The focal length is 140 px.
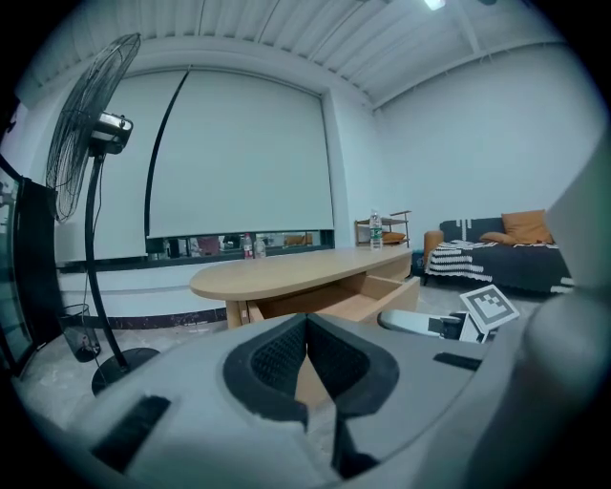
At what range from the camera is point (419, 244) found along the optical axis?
1663 mm

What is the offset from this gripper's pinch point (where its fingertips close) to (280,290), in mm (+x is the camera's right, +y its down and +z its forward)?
(-55, 34, 149)

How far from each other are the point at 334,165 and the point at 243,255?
136.8 centimetres

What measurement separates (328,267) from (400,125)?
2615mm

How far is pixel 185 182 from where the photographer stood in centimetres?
87.8

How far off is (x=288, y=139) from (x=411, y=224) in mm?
1895

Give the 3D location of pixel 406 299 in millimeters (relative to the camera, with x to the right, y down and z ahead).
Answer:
(202, 111, 246)

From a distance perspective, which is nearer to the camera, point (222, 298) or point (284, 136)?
point (222, 298)

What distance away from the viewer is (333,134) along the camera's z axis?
145.8 cm

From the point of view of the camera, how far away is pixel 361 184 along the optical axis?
5.030 ft

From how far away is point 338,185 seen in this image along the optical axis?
150.5cm

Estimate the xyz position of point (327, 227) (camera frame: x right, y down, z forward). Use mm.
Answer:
(244, -180, 1560)

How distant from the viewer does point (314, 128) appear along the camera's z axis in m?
1.477

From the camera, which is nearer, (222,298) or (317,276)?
(222,298)

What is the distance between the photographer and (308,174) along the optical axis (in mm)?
1435

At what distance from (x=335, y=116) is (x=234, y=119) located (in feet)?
3.777

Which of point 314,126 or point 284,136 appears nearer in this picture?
point 284,136

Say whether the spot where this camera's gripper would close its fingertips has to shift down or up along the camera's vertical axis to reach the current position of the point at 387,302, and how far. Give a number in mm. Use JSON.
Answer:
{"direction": "down", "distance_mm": 40}

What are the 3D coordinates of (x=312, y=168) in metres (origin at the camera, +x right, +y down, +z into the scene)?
(0.076, -0.823, 1.461)

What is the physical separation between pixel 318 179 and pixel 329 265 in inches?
51.69

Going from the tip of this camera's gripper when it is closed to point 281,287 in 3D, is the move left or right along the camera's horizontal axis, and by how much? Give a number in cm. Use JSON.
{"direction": "left", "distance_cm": 5.4}

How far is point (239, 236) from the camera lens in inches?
51.43

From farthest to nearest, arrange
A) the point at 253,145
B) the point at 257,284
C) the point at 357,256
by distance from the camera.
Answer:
1. the point at 253,145
2. the point at 357,256
3. the point at 257,284

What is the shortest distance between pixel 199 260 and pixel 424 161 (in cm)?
281.2

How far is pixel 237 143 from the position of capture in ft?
3.484

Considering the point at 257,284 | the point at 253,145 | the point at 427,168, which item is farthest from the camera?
the point at 427,168

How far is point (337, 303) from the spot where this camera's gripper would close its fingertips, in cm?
31.0
